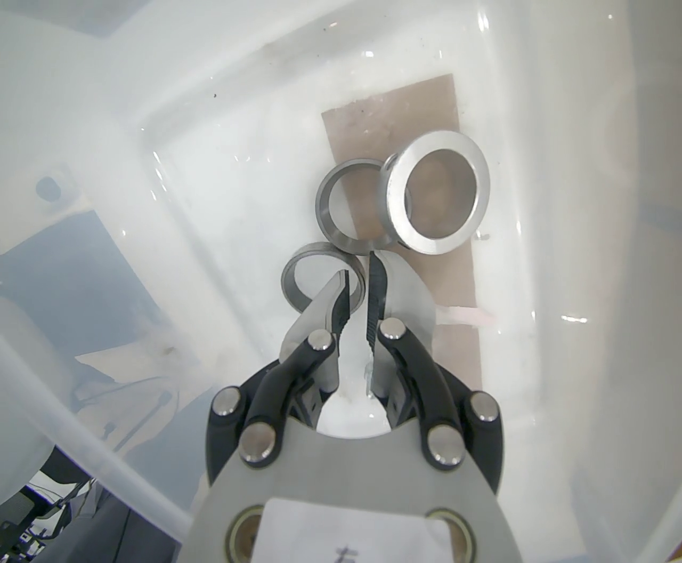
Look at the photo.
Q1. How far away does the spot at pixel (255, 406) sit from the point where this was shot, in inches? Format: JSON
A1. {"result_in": 2.5}

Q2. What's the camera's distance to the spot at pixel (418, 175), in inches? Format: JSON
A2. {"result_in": 4.9}

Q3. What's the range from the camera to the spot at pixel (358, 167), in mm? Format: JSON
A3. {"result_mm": 123}

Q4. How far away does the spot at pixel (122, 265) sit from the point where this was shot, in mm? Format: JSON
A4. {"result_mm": 139}

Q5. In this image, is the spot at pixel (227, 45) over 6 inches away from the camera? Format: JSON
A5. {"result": false}

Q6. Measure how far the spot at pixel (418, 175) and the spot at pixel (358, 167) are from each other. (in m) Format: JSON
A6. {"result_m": 0.032}

